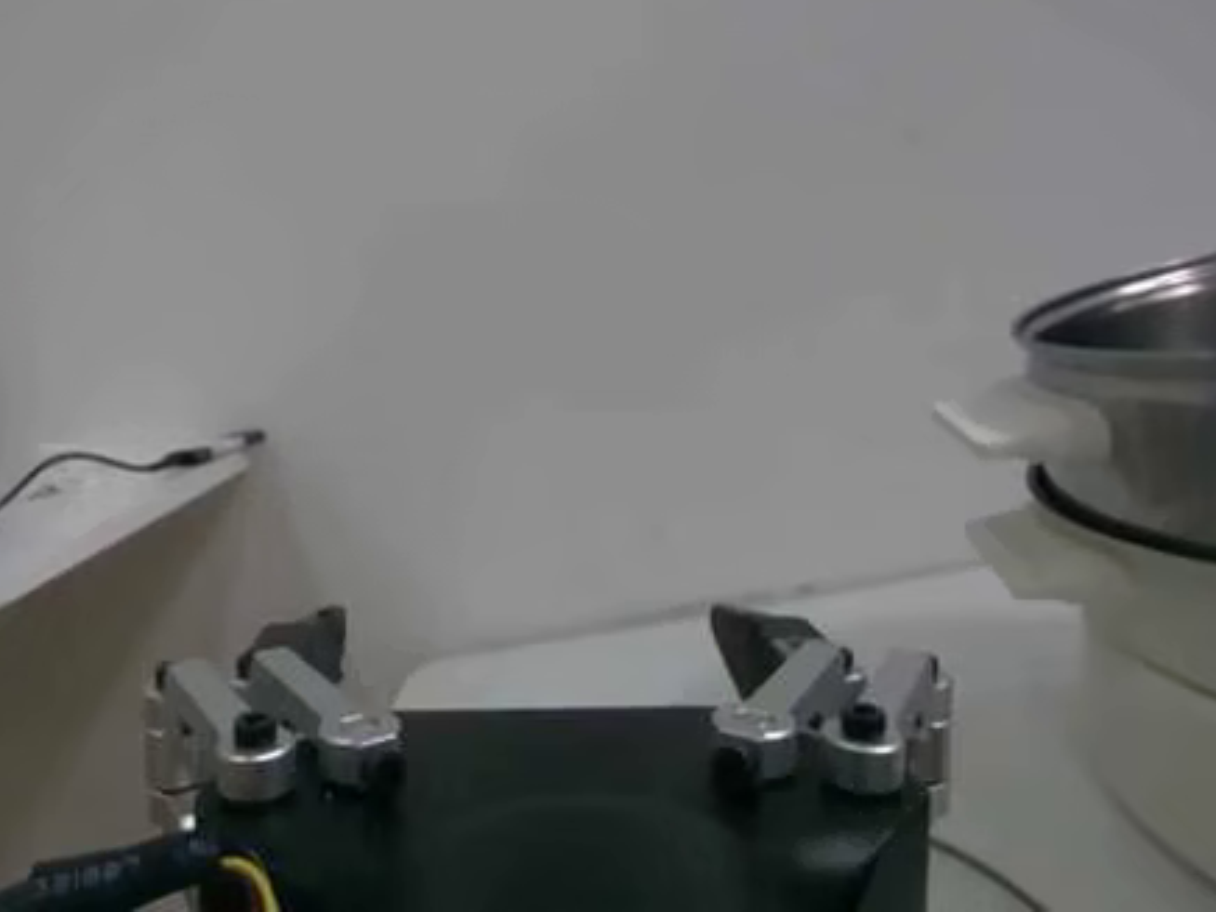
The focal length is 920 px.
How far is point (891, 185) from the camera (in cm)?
65.2
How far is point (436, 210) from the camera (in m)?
0.709
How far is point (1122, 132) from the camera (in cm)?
62.1
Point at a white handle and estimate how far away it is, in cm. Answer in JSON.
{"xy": [1016, 422], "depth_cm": 36.1}
